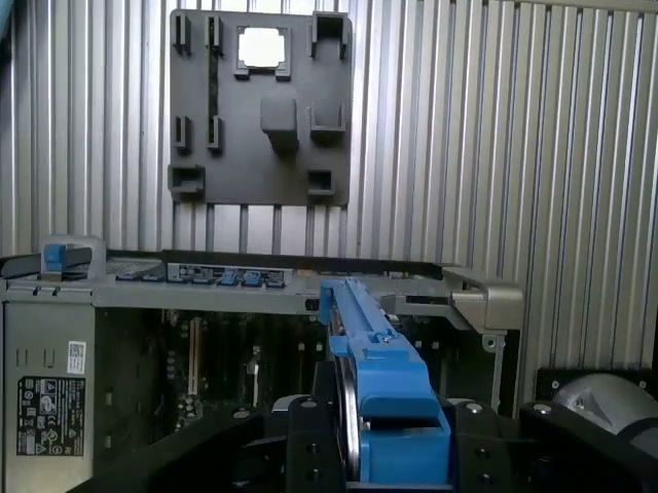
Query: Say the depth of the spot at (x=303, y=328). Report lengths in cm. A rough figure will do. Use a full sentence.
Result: Along the camera's viewing axis, the spot at (x=303, y=328) is 47 centimetres out.
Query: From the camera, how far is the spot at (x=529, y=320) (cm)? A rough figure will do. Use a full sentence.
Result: The depth of the spot at (x=529, y=320) is 51 centimetres.
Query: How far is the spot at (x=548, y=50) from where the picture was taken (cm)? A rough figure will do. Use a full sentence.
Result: Relative to the camera, the spot at (x=548, y=50) sits at a depth of 50 centimetres.
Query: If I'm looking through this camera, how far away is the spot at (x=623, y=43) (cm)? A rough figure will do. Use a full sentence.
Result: The distance between the lens and the spot at (x=623, y=43) is 50 centimetres.
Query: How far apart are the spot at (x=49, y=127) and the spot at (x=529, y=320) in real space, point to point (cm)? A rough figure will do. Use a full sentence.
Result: distance from the spot at (x=49, y=127) to the spot at (x=529, y=320) is roughly 62 centimetres
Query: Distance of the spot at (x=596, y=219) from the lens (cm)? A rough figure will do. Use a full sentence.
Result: The range from the camera to the spot at (x=596, y=219) is 51 centimetres.
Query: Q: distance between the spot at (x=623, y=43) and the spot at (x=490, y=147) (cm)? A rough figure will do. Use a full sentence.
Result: Measured point to point, the spot at (x=623, y=43) and the spot at (x=490, y=147) are 22 centimetres apart.
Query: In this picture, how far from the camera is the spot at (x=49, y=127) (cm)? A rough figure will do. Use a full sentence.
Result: Seen from the camera, the spot at (x=49, y=127) lies at a depth of 45 centimetres.
